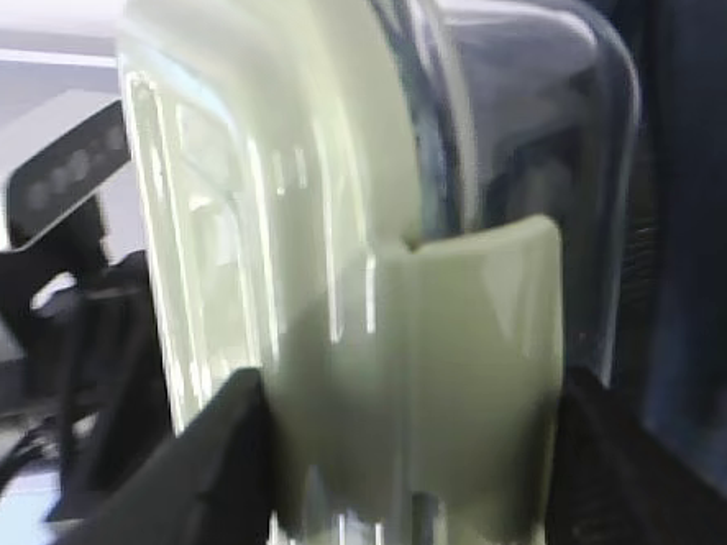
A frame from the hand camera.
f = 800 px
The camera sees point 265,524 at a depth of 11 cm.
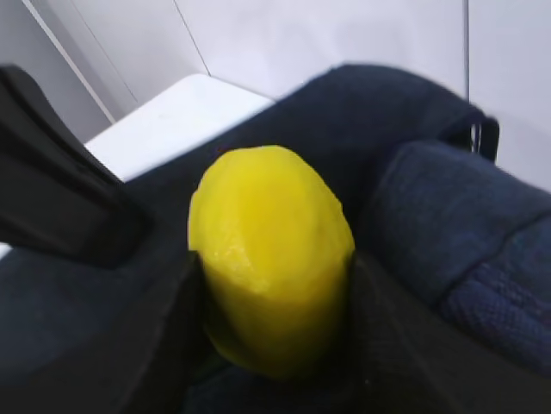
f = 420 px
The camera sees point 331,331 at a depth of 11 cm.
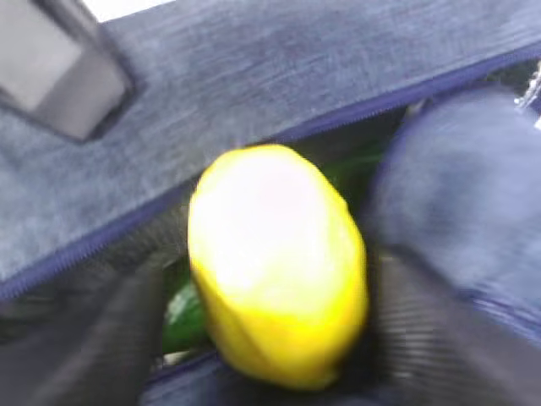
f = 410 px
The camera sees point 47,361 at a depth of 6 cm.
